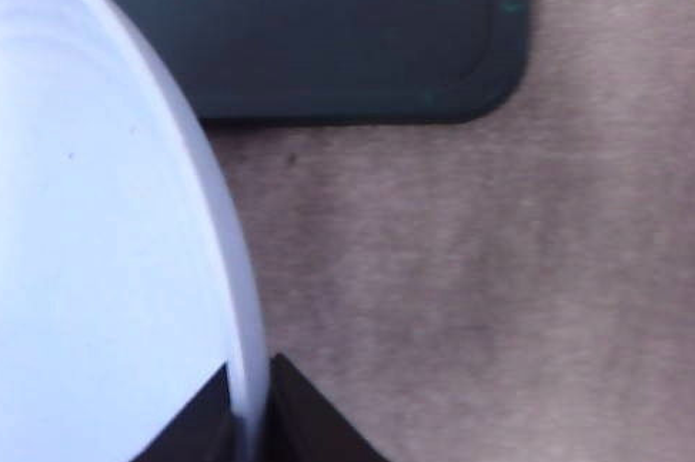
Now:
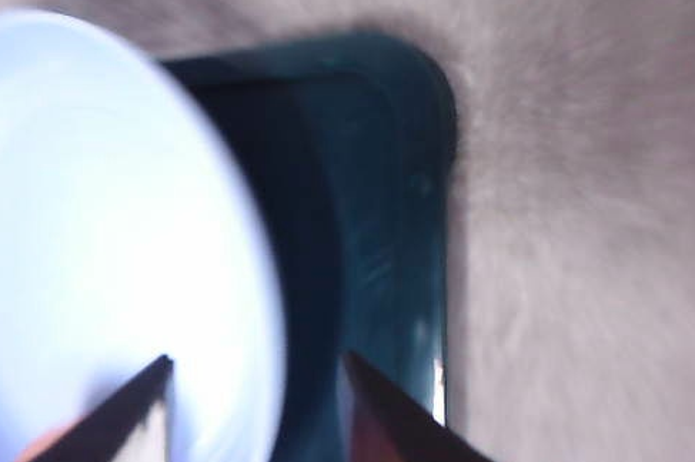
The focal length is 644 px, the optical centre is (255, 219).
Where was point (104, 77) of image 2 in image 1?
out of view
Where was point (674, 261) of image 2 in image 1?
out of view
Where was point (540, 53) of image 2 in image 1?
out of view
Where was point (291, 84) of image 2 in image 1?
out of view
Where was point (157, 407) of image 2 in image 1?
on the gripper
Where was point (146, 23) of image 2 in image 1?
out of view
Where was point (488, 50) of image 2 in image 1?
out of view
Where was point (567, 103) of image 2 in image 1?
out of view
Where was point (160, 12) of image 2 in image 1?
out of view
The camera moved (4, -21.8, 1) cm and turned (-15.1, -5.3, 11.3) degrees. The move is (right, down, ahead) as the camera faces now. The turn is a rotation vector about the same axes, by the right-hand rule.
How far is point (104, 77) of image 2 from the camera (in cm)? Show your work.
Match in image 1: out of view, so can't triangulate
Estimated depth: about 20.5 cm
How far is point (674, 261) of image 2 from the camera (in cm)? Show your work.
Match in image 1: out of view, so can't triangulate
Estimated depth: about 14.5 cm
